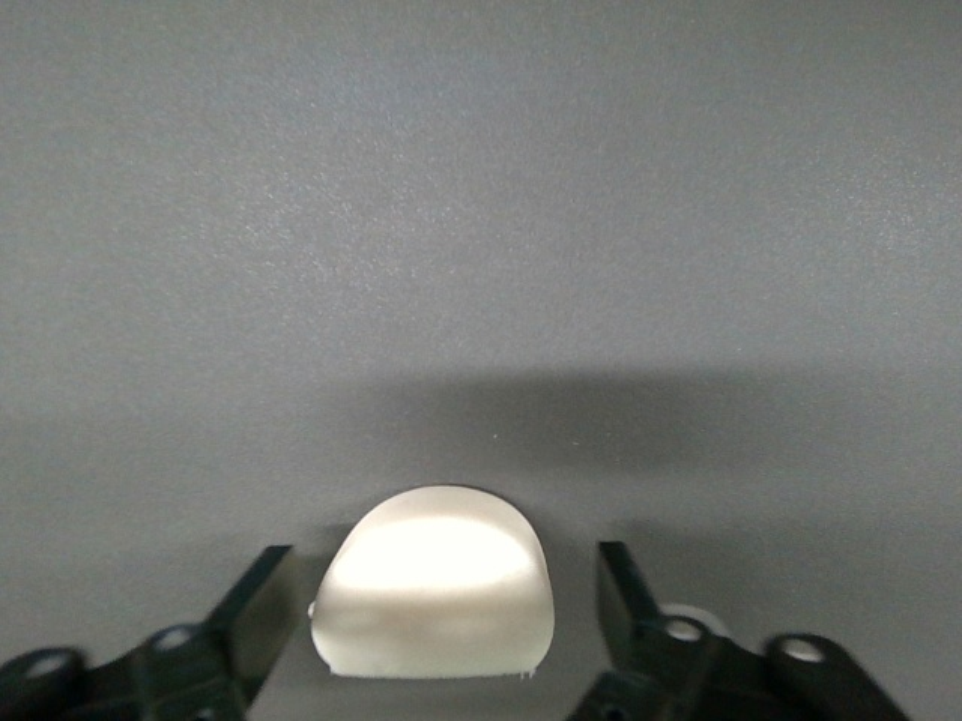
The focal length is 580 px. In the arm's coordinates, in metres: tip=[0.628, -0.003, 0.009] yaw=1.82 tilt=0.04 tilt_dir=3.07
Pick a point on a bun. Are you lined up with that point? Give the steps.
Bun: pixel (438, 603)
Where the gripper would land: (449, 587)
Error right in the picture ≈ -0.002 m
Error up in the picture ≈ 0.004 m
Picture right, in the arm's axes = (cos(yaw), sin(yaw)) = (cos(1.82), sin(1.82)) = (-0.247, 0.969)
Picture up, in the arm's axes = (-sin(yaw), cos(yaw)) = (-0.969, -0.247)
Move = error right × picture right + error up × picture up = -0.002 × (-0.247, 0.969) + 0.004 × (-0.969, -0.247) = (-0.003, -0.003) m
New position = tip + move = (0.628, -0.003) + (-0.003, -0.003) = (0.625, -0.006) m
Length of the move = √((-0.003)² + (-0.003)²) = 0.004 m
Lined up (within 0.02 m)? 0.004 < 0.02, so yes
